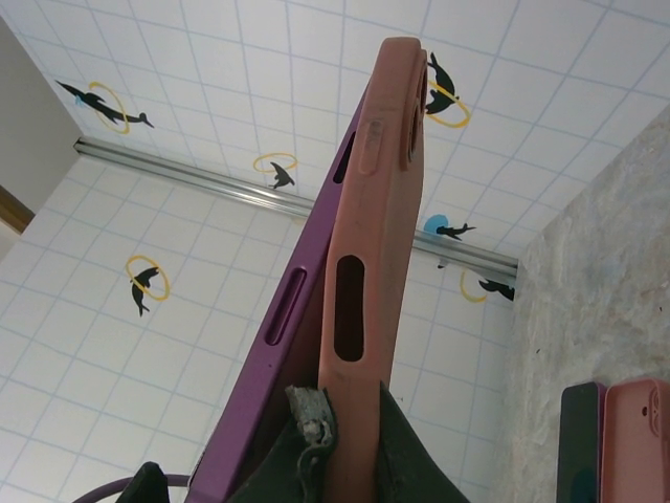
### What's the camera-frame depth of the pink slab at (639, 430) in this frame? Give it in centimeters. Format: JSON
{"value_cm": 33.3}

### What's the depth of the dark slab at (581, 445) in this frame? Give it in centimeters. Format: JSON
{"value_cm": 39.3}

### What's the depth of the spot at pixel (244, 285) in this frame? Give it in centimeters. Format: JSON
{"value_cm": 78.5}

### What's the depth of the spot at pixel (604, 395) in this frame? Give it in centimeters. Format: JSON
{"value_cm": 38.8}

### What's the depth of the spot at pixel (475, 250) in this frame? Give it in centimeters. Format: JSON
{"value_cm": 81.0}

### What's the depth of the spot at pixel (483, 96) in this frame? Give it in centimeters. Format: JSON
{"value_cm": 51.7}

